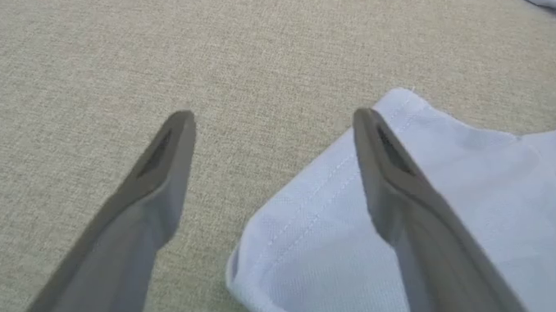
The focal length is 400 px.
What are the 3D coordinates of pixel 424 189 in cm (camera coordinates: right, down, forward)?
(2.8, 0.6, 8.1)

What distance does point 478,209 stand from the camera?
0.161 m

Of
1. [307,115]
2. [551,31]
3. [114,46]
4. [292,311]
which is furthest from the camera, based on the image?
[551,31]

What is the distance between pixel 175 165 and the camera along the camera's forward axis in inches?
3.53

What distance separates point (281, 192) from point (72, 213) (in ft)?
0.280

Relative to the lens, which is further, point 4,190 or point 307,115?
point 307,115

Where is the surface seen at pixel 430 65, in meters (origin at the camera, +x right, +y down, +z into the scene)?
(0.092, -0.055, 0.240)

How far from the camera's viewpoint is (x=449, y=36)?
26.4 cm

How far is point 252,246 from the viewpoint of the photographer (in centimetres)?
14.8

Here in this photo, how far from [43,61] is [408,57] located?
0.217 m

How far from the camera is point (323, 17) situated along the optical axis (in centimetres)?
26.4

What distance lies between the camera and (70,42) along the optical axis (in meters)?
0.230

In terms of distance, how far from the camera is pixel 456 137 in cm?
19.9

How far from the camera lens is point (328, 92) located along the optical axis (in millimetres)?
216

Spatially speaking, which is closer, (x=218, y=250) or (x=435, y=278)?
(x=435, y=278)

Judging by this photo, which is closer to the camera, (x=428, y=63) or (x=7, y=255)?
(x=7, y=255)

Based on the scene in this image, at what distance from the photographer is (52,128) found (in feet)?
0.616

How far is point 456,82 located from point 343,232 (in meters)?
0.129

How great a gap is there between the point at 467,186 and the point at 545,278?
0.044 m

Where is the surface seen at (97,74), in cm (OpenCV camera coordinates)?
(-10.0, -4.5, 21.3)

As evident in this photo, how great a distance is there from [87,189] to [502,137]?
193 millimetres

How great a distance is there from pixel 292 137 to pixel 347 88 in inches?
1.92

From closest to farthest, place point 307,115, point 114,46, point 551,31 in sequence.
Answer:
point 307,115
point 114,46
point 551,31
